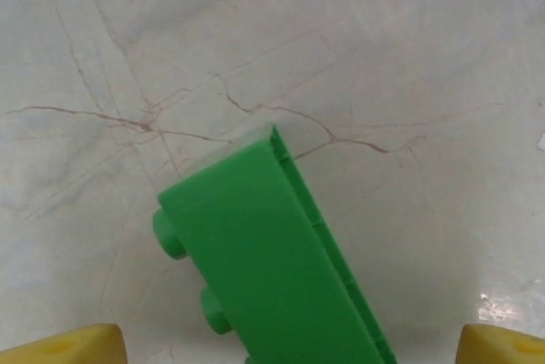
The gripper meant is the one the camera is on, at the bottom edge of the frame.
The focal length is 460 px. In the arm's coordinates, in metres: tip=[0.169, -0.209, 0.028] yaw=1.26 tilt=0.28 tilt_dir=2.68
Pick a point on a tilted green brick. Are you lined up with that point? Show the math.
Tilted green brick: at (284, 282)
Where the gripper would land: (291, 349)
Offset right in the image ~ -0.002 m
Offset up in the image ~ 0.023 m
Image right, in the arm's axes = (cos(yaw), sin(yaw)) = (cos(1.26), sin(1.26)) = (0.306, 0.952)
Image up, in the arm's axes = (-sin(yaw), cos(yaw)) = (-0.952, 0.306)
Move = offset right * image right + offset up * image up = -0.002 * (0.306, 0.952) + 0.023 * (-0.952, 0.306) = (-0.023, 0.005) m
New position = tip + move = (0.169, -0.209) + (-0.023, 0.005) = (0.146, -0.204) m
Distance to move = sqrt((-0.023)**2 + 0.005**2) = 0.024 m
Lined up (within 0.02 m)? 0.024 >= 0.02, so no
